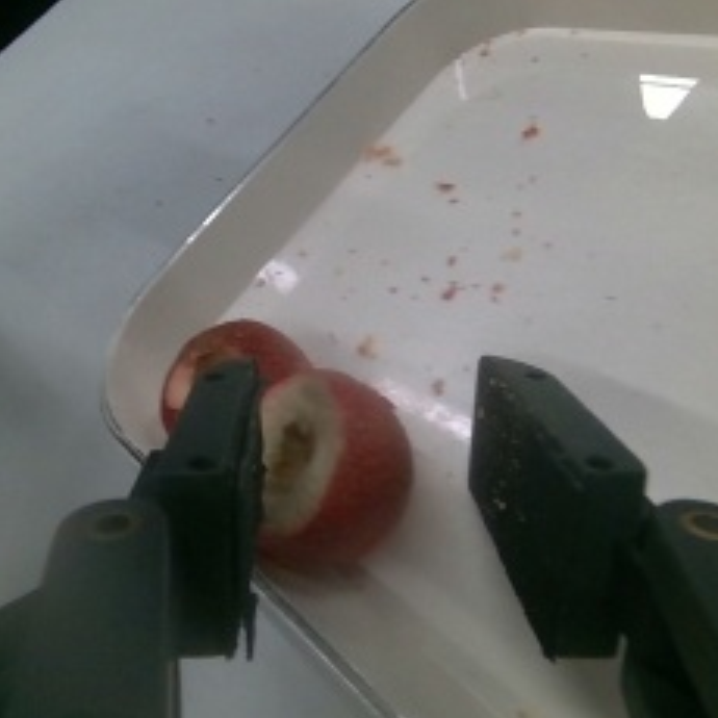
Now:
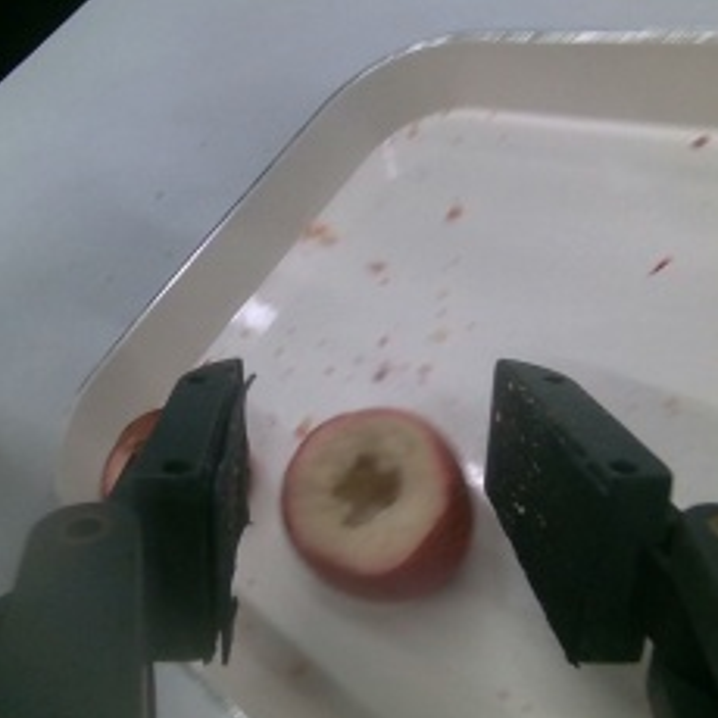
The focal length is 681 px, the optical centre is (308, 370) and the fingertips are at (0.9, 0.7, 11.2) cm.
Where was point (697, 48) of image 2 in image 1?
out of view
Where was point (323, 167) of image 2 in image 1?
[388, 86]
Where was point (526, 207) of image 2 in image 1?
[610, 126]
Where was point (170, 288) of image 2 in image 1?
[217, 214]
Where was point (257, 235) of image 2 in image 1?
[317, 155]
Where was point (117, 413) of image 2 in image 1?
[171, 337]
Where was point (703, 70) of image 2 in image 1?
out of view
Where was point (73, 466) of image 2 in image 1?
[124, 385]
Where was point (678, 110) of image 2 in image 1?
out of view
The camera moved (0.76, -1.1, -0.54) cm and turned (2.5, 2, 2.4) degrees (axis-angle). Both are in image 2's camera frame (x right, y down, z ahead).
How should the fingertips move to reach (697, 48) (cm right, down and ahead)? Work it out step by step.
Match in image 1: out of view, so can't triangulate
Depth by eye ~ 13.2 cm
Right of the camera = (x - centre x) * depth / focal length = (697 - 308) * 13.2 / 681 = 7.5 cm
Down from the camera = (y - centre y) * depth / focal length = (48 - 370) * 13.2 / 681 = -6.2 cm
Offset = (right, down, depth) - fingertips = (7.5, -6.2, 13.2) - (0.9, 0.7, 11.2) = (6.6, -6.9, 2.0) cm
If I closed now, would that point be between the fingertips? no
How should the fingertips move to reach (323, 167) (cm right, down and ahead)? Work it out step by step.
Match in image 1: (388, 86)
Lens distortion: small
Corrected for the turn = (388, 86) rotated by (-2.5, -2, -2.4) degrees = (352, 119)
Parallax in y = 119 - 167 = -48 px
Pixels from centre = 119 - 370 = -251 px
Depth = (focal length * move down - pixels from centre * move ahead) / parallax = (681 * (-1.1) - (-251) * (-0.54)) / (-48) = (-749.1 - 135.54) / (-48) = -884.64 / (-48) = 18.4 cm
Right of the camera = (x - centre x) * depth / focal length = (323 - 308) * 18.4 / 681 = 0.4 cm
Down from the camera = (y - centre y) * depth / focal length = (167 - 370) * 18.4 / 681 = -5.5 cm
Offset = (right, down, depth) - fingertips = (0.4, -5.5, 18.4) - (0.9, 0.7, 11.2) = (-0.5, -6.2, 7.2) cm
If I closed now, would that point be between the fingertips? no
